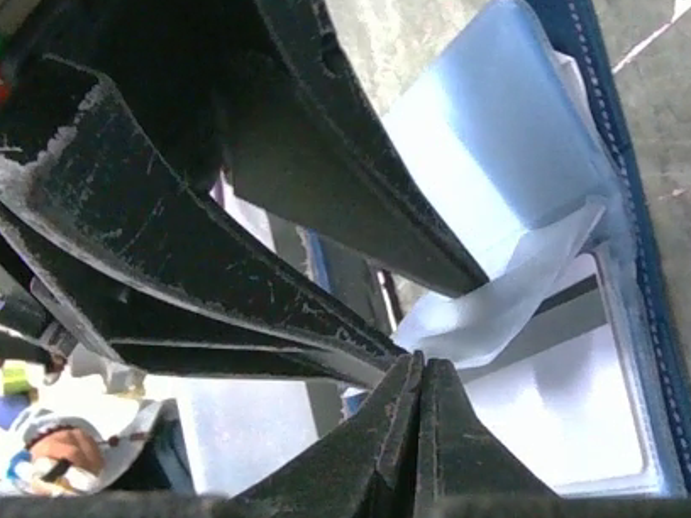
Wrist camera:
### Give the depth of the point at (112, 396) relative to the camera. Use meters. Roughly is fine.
1.11

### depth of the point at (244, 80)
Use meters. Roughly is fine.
0.16

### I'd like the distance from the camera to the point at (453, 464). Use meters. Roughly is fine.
0.09

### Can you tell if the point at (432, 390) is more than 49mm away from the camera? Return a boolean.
true

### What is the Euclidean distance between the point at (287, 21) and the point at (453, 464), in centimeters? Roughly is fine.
10

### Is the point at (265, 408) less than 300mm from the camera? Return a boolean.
false

